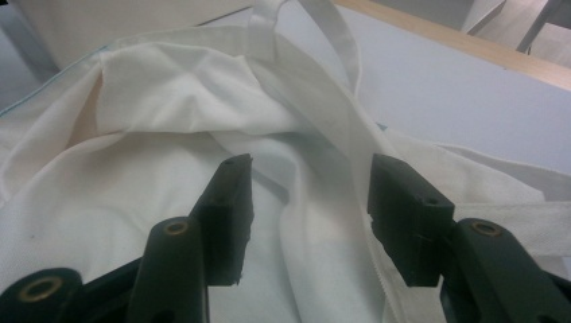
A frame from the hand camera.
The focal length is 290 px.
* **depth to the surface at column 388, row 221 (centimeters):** 9
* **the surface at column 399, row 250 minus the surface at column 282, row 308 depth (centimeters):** -8
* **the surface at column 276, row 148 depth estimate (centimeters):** 21
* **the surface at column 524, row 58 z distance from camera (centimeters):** 39
